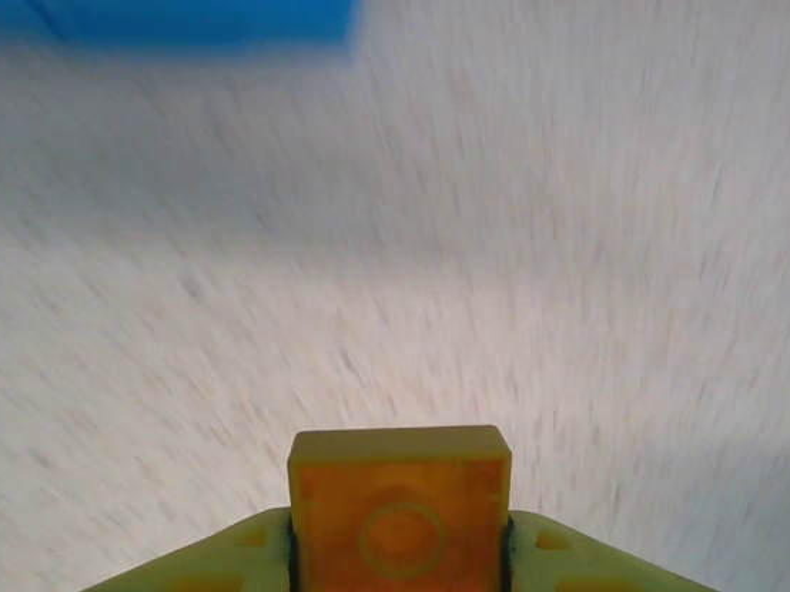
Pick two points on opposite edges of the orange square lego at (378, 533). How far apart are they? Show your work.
Actual size: about 3.0 cm
Opposite edges: (299, 537), (502, 527)
Size in pixels = sqrt((502 - 299)^2 + (537 - 527)^2) = 203 px
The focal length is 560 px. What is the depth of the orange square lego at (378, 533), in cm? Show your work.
Depth = focal length * actual size / size in pixels = 560 * 3.0 / 203 = 8.3 cm
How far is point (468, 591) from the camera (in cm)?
7.6
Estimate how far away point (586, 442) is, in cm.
27.1
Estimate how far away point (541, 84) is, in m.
0.275
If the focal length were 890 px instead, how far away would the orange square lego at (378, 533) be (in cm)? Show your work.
Depth = focal length * actual size / size in pixels = 890 * 3.0 / 203 = 13.2 cm
